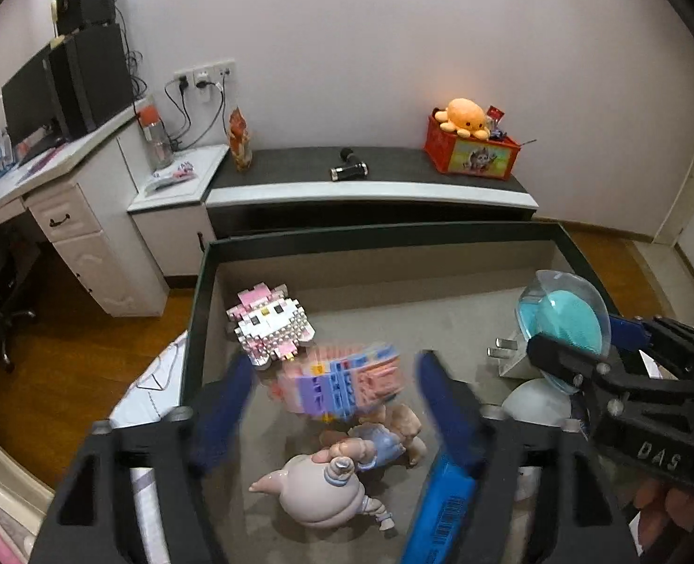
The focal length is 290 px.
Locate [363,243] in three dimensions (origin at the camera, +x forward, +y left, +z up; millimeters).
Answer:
(183, -10, 25)

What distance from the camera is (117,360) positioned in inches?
32.90

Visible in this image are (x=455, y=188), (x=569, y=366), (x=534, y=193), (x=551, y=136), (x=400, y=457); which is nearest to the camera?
(x=569, y=366)

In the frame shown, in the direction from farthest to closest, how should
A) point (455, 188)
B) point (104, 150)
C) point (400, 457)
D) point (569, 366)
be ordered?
point (455, 188), point (104, 150), point (400, 457), point (569, 366)

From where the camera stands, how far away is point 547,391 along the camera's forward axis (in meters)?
0.120

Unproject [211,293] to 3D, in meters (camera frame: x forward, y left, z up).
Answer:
(0.158, 0.080, -0.007)

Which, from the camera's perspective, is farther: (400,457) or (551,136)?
(551,136)

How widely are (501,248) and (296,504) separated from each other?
0.217 meters

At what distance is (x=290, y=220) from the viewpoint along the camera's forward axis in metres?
0.880

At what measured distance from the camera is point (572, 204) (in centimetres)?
133.4

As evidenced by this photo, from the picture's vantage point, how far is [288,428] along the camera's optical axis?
147mm

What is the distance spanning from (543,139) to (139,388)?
1.598m

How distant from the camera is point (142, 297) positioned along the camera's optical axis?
88.0cm

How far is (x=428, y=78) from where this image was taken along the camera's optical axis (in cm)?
85.6

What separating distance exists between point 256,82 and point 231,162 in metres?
0.320

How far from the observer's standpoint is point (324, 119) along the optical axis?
0.971 metres

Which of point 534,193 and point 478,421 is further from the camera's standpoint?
point 534,193

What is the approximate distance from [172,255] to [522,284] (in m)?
1.073

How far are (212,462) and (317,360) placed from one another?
6.0 cm

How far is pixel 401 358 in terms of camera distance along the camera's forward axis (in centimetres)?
18.0

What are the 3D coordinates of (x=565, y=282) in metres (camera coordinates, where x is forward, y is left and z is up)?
(0.135, -0.129, -0.001)

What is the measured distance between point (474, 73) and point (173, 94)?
1.159 m

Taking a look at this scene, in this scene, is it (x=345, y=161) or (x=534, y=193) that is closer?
(x=345, y=161)
